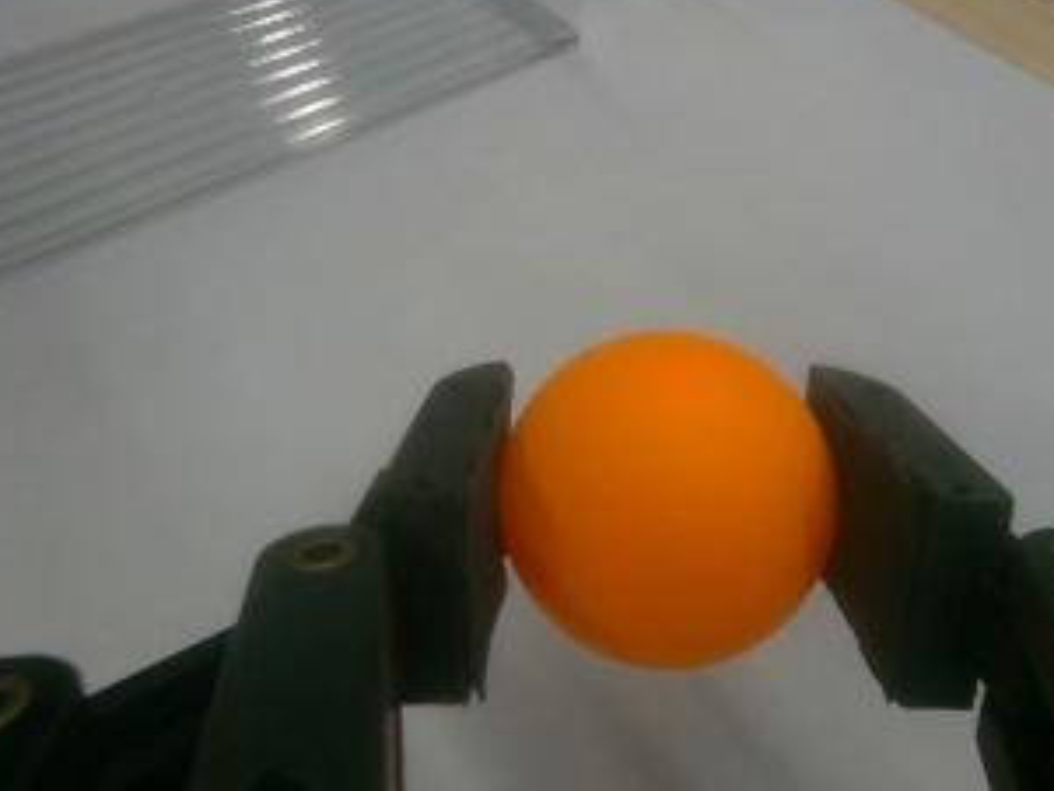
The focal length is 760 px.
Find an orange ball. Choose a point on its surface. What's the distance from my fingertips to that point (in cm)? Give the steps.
Where the fingertips would meet: pixel (647, 415), depth: about 11.2 cm
Orange ball: pixel (667, 474), depth: about 6.8 cm
Ahead = object depth - fingertip depth = 6.8 - 11.2 = -4.4 cm
Right of the fingertips: about -0.2 cm
Down from the fingertips: about 0.3 cm
Distance = sqrt(ahead^2 + right^2 + down^2) = sqrt((-4.4)^2 + (-0.2)^2 + 0.3^2) = 4.4 cm
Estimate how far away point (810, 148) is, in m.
0.23
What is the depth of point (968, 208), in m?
0.21
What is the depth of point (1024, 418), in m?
0.17
